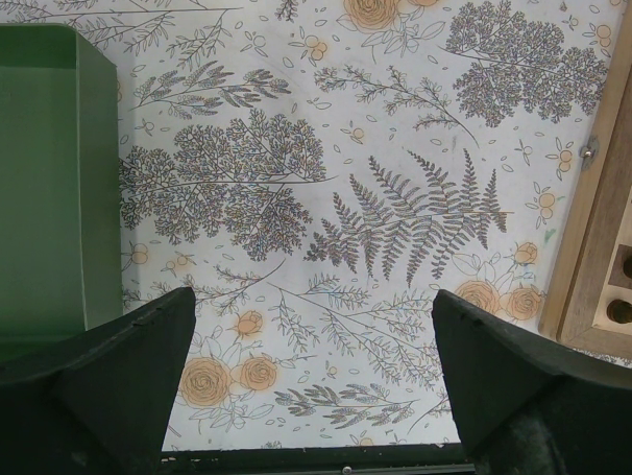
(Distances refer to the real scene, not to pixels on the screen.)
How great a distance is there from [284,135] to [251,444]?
9.22 inches

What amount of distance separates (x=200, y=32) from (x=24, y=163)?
15.1 centimetres

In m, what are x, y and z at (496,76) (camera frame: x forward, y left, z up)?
(0.301, -0.134, 0.119)

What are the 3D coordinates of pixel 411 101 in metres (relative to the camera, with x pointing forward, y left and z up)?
(0.298, -0.070, 0.099)

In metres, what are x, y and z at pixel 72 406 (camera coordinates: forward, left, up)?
(0.076, 0.046, -0.032)

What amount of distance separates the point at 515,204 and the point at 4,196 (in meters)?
0.370

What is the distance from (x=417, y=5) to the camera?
0.293m

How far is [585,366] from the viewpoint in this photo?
0.075 metres

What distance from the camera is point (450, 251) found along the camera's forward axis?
30.9cm

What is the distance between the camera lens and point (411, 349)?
0.313 m

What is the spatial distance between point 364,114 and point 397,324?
159mm

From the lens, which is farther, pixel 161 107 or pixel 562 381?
pixel 161 107

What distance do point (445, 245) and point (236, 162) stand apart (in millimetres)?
168

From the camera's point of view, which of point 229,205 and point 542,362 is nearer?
point 542,362

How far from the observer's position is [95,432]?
0.274ft

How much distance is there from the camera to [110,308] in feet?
0.881

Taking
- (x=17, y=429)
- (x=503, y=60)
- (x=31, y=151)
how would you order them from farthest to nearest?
(x=503, y=60) > (x=31, y=151) > (x=17, y=429)

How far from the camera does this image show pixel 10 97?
27.5cm

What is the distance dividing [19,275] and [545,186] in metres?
0.393

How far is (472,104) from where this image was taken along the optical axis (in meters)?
0.302

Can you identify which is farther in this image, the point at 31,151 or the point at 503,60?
the point at 503,60

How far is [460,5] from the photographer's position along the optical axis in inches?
11.61

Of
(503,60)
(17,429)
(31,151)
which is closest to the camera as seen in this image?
(17,429)
